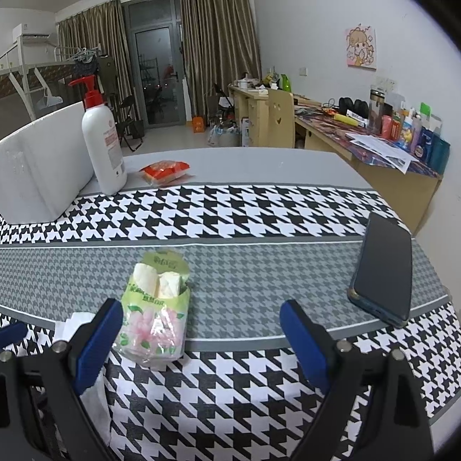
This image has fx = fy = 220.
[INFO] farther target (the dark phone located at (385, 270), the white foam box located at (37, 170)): white foam box
